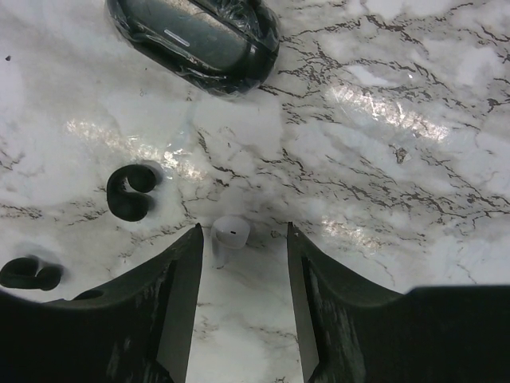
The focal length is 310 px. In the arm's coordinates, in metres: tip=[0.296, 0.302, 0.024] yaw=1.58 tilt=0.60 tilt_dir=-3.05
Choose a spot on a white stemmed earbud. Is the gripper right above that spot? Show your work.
White stemmed earbud: pixel (231, 230)
Where the gripper would land: (246, 227)
Gap right in the image ≈ -0.008 m
Gap up in the image ≈ -0.002 m
Image right, in the arm's axes = (cos(yaw), sin(yaw)) = (cos(1.58), sin(1.58)) = (-0.009, 1.000)
Image up, in the arm's axes = (-sin(yaw), cos(yaw)) = (-1.000, -0.009)
Move = gap right × image right + gap up × image up = -0.008 × (-0.009, 1.000) + (-0.002) × (-1.000, -0.009) = (0.002, -0.008) m
Target = tip + move = (0.296, 0.302) + (0.002, -0.008) = (0.298, 0.294) m
Length of the move = √(0.002² + (-0.008)²) = 0.008 m
Lined up (within 0.02 m)? 0.008 < 0.02, so yes
